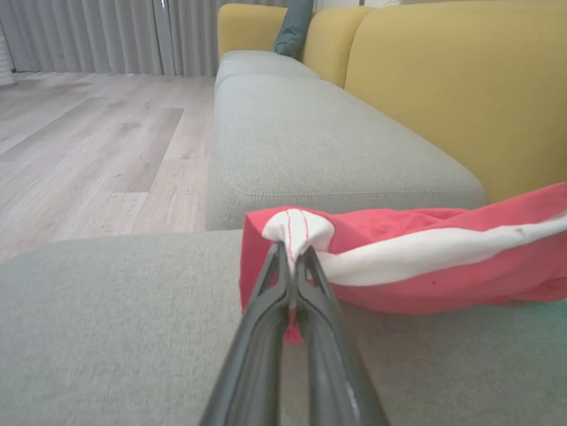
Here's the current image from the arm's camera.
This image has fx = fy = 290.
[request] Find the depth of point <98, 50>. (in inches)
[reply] Estimated at 118 inches.
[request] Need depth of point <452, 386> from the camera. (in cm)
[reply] It's 18 centimeters away.
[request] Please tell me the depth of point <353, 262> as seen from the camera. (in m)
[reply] Point <353, 262> sits about 0.11 meters away.
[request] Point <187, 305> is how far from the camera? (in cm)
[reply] Approximately 24 centimeters.
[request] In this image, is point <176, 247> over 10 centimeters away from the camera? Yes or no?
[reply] Yes
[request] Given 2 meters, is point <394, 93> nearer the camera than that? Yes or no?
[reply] Yes
